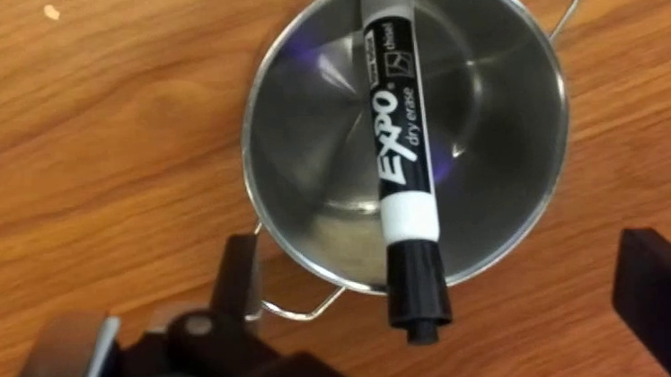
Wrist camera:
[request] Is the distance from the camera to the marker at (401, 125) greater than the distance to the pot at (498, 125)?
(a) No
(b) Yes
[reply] a
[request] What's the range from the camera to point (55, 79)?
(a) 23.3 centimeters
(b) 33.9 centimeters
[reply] a
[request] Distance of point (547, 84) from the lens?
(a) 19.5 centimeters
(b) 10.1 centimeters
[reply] a
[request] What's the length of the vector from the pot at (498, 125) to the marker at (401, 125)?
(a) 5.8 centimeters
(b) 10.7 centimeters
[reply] a
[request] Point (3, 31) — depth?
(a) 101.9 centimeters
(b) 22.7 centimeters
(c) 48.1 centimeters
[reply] b
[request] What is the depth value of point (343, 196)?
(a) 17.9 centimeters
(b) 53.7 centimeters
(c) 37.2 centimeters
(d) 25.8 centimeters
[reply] d
